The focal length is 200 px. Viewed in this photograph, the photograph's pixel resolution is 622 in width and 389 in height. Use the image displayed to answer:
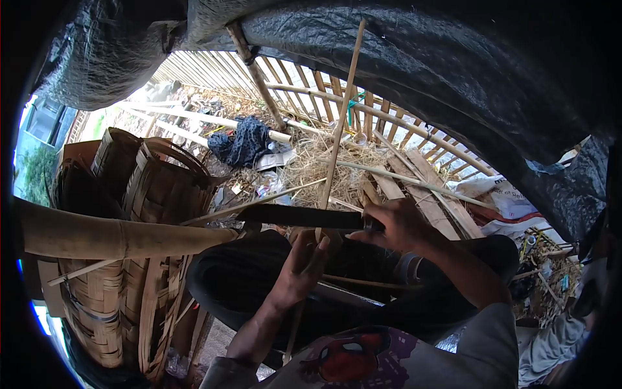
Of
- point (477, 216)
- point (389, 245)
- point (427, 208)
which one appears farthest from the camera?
point (477, 216)

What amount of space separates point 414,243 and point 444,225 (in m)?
0.598

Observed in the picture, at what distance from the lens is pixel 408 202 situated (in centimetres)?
29.9

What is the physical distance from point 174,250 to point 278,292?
0.317m

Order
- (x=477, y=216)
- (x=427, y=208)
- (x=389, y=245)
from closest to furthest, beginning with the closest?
1. (x=389, y=245)
2. (x=427, y=208)
3. (x=477, y=216)

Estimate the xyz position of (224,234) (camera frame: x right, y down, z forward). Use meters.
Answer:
(-0.312, 0.142, 0.598)

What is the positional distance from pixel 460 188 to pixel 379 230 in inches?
35.47

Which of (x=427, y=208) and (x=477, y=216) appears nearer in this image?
(x=427, y=208)

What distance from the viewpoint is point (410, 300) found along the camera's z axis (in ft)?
1.526

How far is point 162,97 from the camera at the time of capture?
71.24 inches

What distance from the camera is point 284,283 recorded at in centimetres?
26.5

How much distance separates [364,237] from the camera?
301mm

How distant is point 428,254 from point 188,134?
195.4 centimetres

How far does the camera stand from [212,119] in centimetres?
152.4

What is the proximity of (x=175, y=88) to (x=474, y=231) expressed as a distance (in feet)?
10.226

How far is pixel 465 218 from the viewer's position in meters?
0.703

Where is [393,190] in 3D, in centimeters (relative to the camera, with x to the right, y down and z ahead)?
(32.8, -0.1, 82.7)

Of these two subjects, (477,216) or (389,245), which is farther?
(477,216)

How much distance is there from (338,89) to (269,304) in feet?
2.951

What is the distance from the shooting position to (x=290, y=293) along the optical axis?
0.848 feet

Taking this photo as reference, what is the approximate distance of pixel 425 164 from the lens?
87.2 cm

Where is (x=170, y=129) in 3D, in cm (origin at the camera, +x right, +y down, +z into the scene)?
(-148.0, -61.7, 152.1)
